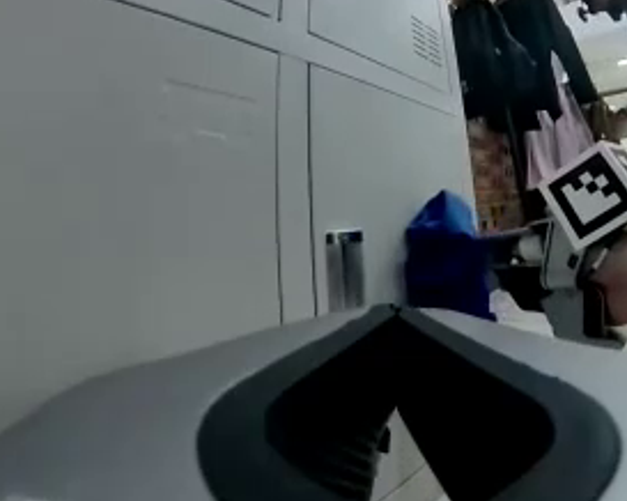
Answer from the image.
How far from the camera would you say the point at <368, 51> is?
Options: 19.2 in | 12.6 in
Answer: 12.6 in
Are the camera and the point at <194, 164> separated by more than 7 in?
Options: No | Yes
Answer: Yes
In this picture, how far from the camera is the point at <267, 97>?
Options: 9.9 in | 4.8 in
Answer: 9.9 in
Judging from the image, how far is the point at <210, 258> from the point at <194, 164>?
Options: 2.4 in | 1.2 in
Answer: 2.4 in
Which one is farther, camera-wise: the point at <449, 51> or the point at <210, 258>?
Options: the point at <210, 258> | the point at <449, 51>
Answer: the point at <449, 51>
